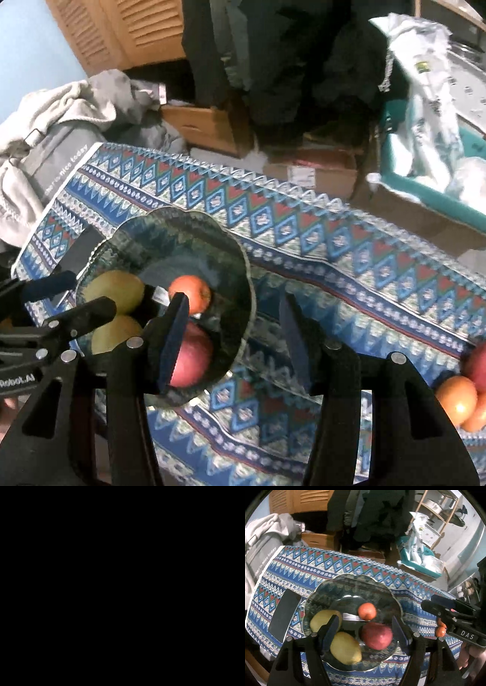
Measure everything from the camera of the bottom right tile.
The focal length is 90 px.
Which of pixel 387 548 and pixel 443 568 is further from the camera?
pixel 387 548

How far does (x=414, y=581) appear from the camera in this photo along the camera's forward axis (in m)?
0.325

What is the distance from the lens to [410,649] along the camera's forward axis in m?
0.061

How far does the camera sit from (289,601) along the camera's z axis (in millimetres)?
206

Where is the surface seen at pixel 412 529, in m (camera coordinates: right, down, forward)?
(0.264, -0.344, 0.372)

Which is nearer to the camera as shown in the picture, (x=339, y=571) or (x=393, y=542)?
(x=339, y=571)

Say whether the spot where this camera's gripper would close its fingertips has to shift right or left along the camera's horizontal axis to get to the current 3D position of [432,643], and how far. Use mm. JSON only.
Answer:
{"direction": "right", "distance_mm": 63}

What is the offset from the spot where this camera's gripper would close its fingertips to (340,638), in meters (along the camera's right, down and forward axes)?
(-0.050, 0.059, 0.034)

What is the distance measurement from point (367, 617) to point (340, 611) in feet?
0.253

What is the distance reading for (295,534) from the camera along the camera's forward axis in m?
0.420

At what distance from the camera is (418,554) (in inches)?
19.25

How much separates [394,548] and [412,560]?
5.60 inches

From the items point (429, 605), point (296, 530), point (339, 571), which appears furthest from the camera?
point (296, 530)

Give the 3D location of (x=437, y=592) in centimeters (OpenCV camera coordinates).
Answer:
(35.7, 0.3, 34.8)

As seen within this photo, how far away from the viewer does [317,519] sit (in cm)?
53.2

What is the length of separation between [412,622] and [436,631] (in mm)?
174

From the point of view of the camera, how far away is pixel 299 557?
0.851 feet

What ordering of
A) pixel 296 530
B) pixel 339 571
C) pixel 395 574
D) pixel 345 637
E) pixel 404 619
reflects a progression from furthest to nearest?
pixel 296 530, pixel 395 574, pixel 339 571, pixel 404 619, pixel 345 637

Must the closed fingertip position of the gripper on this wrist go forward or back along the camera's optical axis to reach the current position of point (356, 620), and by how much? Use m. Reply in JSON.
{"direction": "forward", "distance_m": 0.110}

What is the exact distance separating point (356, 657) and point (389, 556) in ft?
2.133

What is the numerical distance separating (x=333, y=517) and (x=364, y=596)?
467 mm

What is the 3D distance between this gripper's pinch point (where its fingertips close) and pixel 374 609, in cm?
9.9

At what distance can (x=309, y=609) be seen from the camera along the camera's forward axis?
0.207 meters

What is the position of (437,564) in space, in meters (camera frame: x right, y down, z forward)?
(0.506, -0.191, 0.470)

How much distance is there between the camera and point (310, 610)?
0.732 feet

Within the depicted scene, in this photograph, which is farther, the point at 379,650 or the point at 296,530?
the point at 296,530

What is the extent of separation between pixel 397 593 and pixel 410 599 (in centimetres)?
5.2
